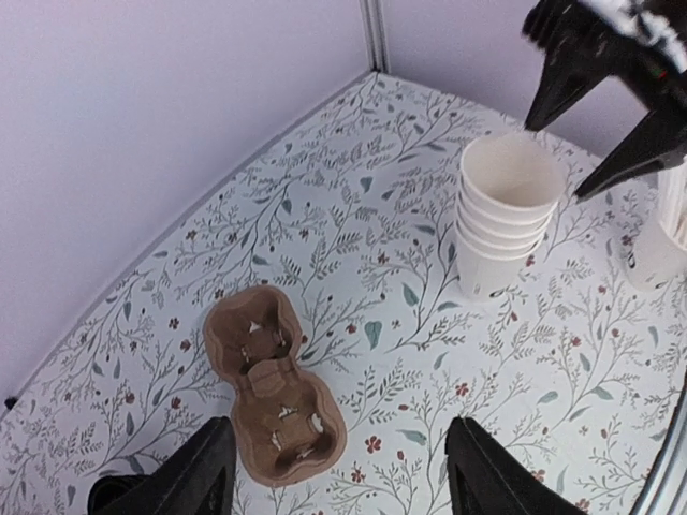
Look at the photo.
Comparing the spot at (243,236) and the brown cardboard cup carrier at (274,386), the smaller distance from the camera belongs to the brown cardboard cup carrier at (274,386).
The distance between the lens and the spot at (466,179) is 26cm.
The z-distance from the camera to the spot at (332,12) is 58cm.
The photo places the spot at (459,372) at a depth of 35cm.
